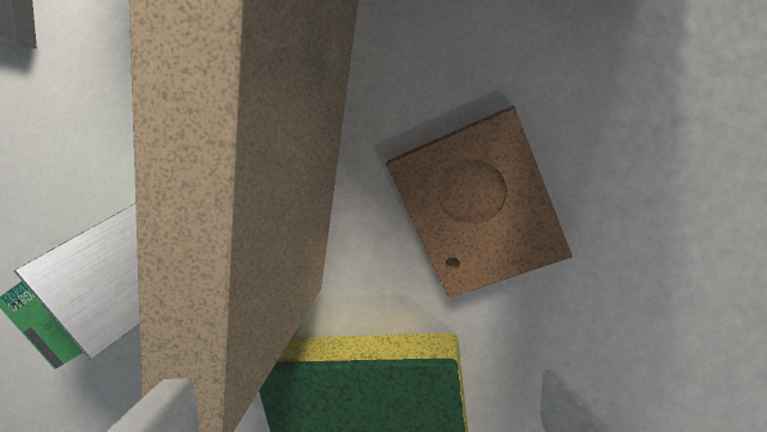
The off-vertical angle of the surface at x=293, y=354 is 2 degrees.
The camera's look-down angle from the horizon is 69 degrees.
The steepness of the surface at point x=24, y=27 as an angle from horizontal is 90 degrees.
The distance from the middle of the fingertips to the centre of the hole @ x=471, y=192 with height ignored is 3.1 cm.
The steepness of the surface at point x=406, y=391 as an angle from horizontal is 0 degrees.
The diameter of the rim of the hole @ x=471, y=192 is 3.1 cm.
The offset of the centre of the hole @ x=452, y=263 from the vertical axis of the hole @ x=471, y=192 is 3.7 cm.
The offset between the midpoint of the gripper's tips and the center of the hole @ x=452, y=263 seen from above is 2.5 cm.
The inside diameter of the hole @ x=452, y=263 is 0.7 cm.
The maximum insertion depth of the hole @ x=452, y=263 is 0.4 cm.
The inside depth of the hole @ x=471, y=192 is 0.4 cm.
